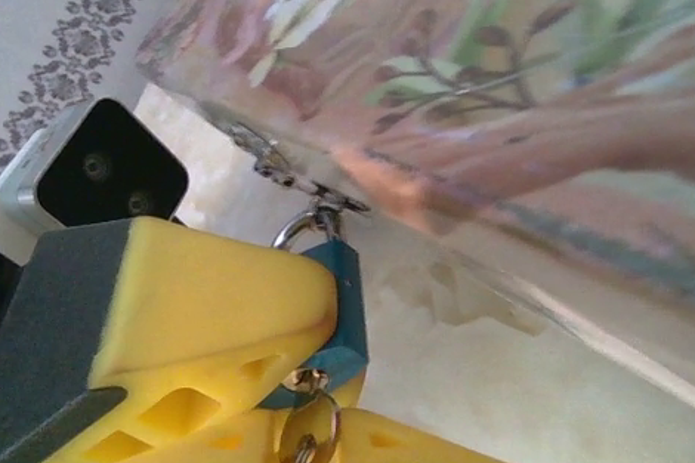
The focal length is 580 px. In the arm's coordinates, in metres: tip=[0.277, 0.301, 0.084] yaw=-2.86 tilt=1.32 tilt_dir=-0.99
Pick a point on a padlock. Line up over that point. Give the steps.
Padlock: at (340, 360)
Going straight down, the gripper lands at: (304, 439)
Error right in the image ~ 0.008 m
Error up in the image ~ 0.010 m
Image right, in the arm's axes = (cos(yaw), sin(yaw)) = (cos(-2.86), sin(-2.86)) = (-0.961, -0.278)
Image up, in the arm's axes = (-sin(yaw), cos(yaw)) = (0.278, -0.961)
Move = error right * image right + error up * image up = 0.008 * (-0.961, -0.278) + 0.010 * (0.278, -0.961) = (-0.005, -0.012) m
Goal = tip + move = (0.277, 0.301) + (-0.005, -0.012) = (0.272, 0.289) m
Distance to move = sqrt((-0.005)**2 + (-0.012)**2) = 0.013 m
Lined up already (within 0.02 m)? 0.013 < 0.02, so yes
